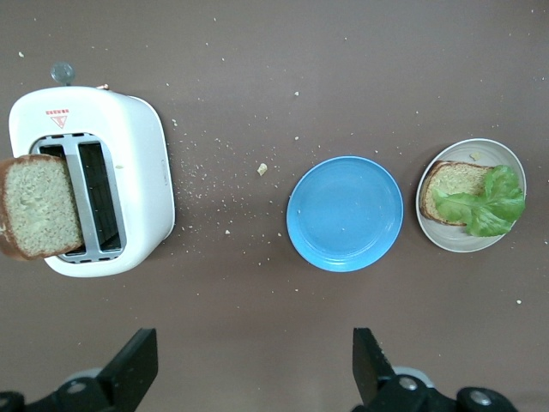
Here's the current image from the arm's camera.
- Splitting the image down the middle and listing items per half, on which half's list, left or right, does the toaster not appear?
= right
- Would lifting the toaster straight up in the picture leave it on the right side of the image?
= no
